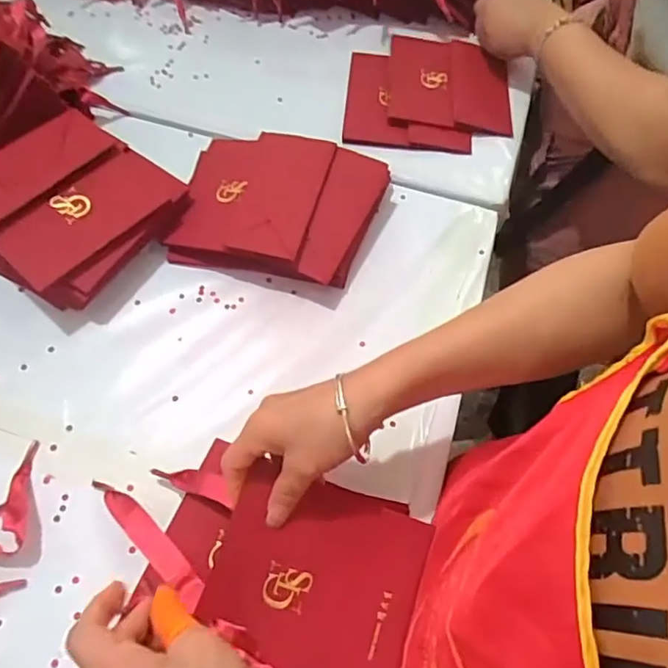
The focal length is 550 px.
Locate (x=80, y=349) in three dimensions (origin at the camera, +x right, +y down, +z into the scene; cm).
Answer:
(-22.2, 1.4, 48.9)

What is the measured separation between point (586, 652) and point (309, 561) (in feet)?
0.795

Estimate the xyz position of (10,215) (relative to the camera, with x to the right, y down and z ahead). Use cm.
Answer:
(-27.2, -10.0, 47.1)

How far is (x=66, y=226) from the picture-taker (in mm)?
480

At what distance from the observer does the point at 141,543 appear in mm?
399

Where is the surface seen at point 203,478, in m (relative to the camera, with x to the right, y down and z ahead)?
(-0.096, 0.106, 0.410)

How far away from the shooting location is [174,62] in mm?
637

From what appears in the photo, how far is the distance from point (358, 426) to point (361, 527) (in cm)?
9.2

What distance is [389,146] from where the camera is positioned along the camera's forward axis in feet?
1.931

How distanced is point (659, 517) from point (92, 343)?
454 mm

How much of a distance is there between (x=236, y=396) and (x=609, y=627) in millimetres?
353

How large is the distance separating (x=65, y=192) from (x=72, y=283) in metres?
0.085

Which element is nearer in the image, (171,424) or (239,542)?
(239,542)

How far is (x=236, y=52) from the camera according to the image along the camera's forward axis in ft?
2.107

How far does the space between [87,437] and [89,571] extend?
0.334 feet

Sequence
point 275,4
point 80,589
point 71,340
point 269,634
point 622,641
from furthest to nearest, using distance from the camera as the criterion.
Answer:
point 275,4
point 71,340
point 80,589
point 269,634
point 622,641

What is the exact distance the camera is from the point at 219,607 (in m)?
0.363

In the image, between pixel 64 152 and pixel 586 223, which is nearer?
pixel 64 152

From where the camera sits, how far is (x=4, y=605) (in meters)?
0.402

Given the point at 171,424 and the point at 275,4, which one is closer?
the point at 171,424

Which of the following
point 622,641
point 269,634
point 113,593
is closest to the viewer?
point 622,641

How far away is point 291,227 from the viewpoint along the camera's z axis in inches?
19.79

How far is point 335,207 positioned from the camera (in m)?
0.519
